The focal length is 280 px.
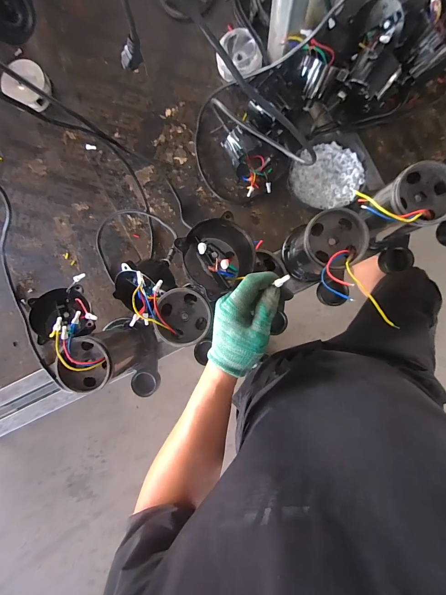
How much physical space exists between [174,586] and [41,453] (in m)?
1.567

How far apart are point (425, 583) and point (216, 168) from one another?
647 millimetres

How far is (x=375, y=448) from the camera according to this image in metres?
0.236

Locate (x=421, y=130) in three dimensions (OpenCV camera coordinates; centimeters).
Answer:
(40.4, -34.0, 57.2)

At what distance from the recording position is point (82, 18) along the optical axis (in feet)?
1.986

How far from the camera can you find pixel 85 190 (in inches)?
24.92

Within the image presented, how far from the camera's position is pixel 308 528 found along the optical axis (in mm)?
196

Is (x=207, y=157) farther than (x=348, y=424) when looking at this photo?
Yes

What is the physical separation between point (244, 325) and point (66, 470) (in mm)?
1583

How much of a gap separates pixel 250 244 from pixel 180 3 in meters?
0.599

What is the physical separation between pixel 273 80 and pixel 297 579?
0.666 m

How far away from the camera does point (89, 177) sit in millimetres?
627

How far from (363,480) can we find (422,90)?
74.5 centimetres

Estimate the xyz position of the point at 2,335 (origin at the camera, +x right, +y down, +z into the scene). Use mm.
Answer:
(-572, 99, 731)

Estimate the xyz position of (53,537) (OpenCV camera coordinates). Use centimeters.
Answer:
(-86.3, 122.0, 143.1)

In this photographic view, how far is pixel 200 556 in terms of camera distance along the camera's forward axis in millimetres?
220

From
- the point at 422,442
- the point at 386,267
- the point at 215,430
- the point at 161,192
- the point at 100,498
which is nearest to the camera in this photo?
the point at 422,442

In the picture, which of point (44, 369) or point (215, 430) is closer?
point (215, 430)

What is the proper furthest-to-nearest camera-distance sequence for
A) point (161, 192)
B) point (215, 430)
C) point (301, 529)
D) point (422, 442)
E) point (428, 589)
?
1. point (161, 192)
2. point (215, 430)
3. point (422, 442)
4. point (301, 529)
5. point (428, 589)

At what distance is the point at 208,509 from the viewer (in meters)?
0.248

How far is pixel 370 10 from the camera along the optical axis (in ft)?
1.766

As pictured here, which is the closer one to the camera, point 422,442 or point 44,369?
point 422,442

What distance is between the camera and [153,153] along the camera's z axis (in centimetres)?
61.0
